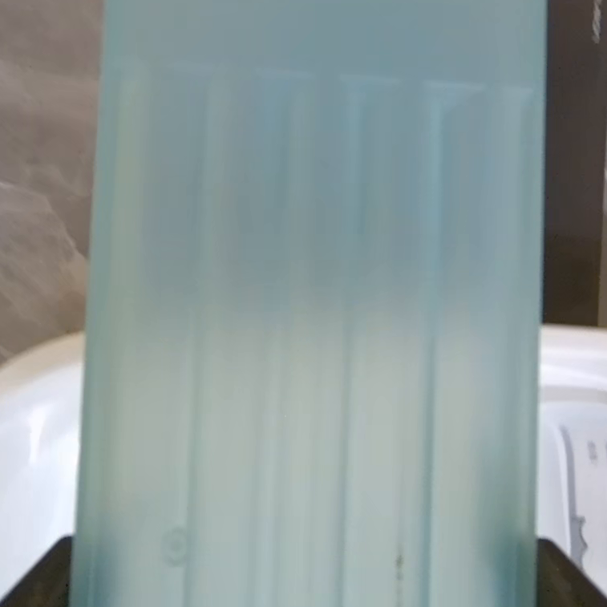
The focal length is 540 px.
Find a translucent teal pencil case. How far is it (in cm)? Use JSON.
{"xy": [302, 574], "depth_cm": 7.8}
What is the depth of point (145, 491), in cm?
7.7
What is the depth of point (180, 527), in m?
0.08
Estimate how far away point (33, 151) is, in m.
0.25
